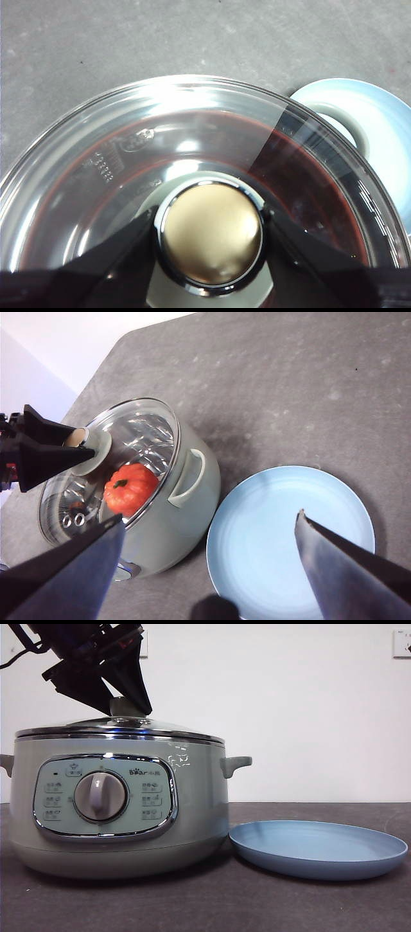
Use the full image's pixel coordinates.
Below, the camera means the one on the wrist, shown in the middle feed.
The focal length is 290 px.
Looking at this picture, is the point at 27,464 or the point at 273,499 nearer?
the point at 27,464

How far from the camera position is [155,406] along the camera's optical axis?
42.9 centimetres

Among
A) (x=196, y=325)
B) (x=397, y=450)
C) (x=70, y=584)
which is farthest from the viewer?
(x=196, y=325)

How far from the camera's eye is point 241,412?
0.528 m

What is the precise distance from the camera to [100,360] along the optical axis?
3.902 feet

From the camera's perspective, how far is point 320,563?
10.7cm

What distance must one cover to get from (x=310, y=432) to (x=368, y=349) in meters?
0.172

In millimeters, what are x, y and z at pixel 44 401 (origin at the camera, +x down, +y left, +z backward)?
(-296, 763, -1337)

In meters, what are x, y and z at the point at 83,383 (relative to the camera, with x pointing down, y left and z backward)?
(-0.386, 0.600, -1.376)

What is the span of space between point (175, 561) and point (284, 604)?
0.149 m

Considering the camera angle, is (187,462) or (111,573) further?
(187,462)

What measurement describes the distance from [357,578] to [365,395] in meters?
0.402

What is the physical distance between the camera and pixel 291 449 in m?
0.435

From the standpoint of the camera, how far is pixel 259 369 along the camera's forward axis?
1.851 feet

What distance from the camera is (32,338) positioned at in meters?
1.191

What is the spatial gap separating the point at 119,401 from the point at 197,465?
0.492 meters

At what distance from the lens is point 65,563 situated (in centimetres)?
8.4
